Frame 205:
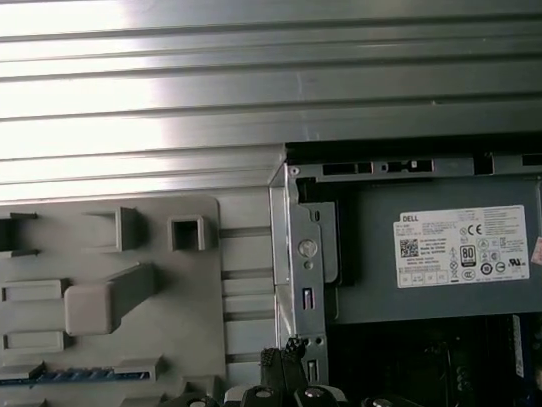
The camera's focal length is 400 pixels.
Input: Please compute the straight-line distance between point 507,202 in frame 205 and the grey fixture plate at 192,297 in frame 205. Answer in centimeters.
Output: 26.5 cm
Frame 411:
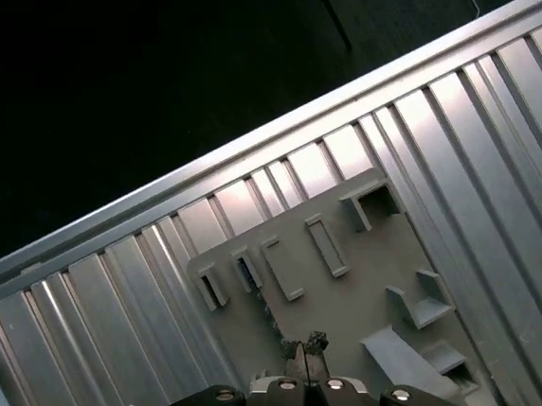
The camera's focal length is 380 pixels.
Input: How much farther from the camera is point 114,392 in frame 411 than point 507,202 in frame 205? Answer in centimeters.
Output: 12.7 cm
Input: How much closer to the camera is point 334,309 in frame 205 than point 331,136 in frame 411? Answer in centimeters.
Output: 14.7 cm
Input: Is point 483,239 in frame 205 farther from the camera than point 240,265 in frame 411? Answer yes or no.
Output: No
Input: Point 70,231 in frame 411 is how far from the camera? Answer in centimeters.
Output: 36.4 cm
